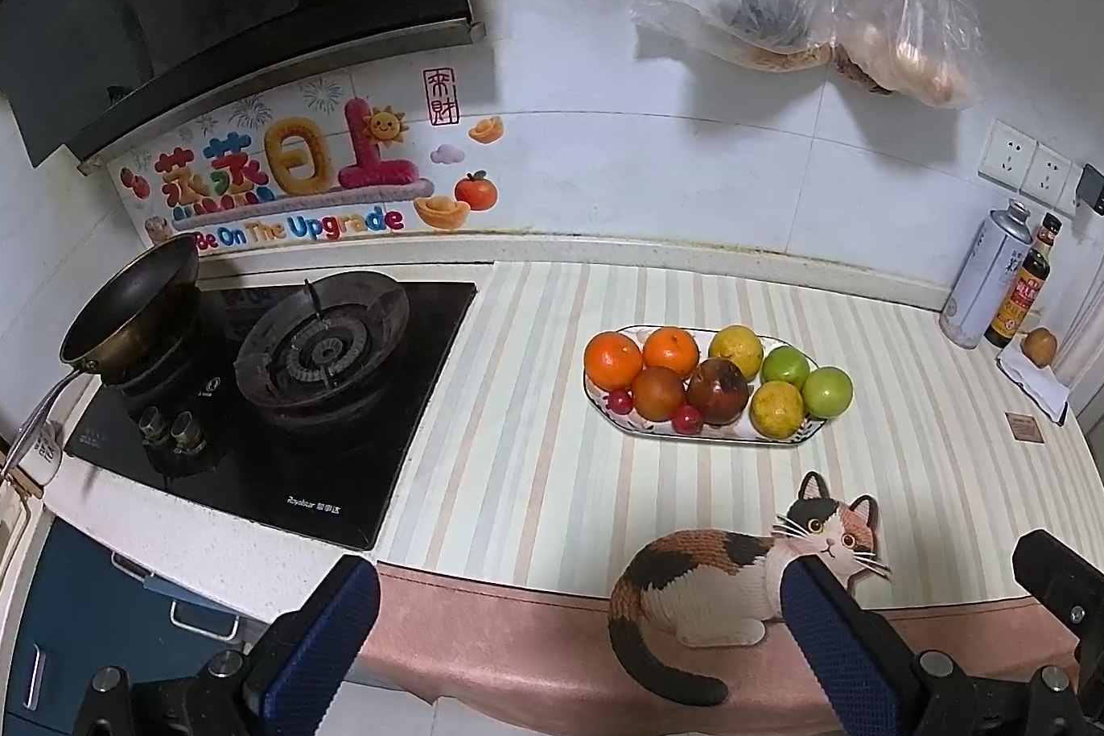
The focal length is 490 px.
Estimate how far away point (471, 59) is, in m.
0.47
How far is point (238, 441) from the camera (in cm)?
51.0
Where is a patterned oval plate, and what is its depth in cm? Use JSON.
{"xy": [741, 432], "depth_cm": 49.6}
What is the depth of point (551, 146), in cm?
56.8
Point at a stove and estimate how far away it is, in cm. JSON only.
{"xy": [281, 407], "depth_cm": 48.5}
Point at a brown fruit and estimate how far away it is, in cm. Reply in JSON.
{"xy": [718, 388], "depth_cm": 45.9}
